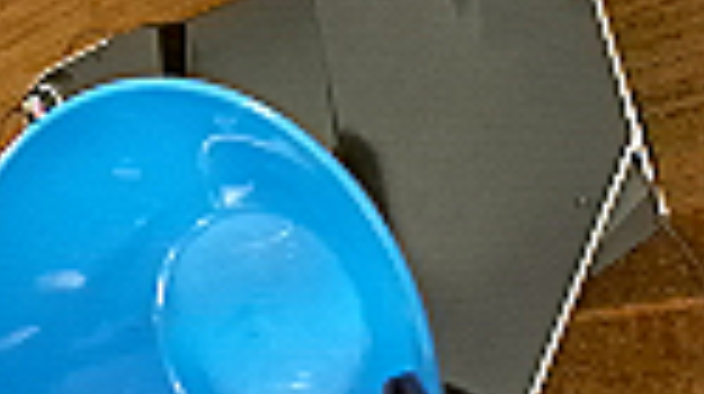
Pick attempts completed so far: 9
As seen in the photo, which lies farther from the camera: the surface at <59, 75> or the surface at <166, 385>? surface at <59, 75>
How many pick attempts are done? 9 attempts
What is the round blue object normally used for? It is normally used for holding food or other items.
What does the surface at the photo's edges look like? Brown wood
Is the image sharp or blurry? Blurry and low-resolution
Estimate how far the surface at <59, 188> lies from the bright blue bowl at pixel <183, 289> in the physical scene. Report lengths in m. 0.06
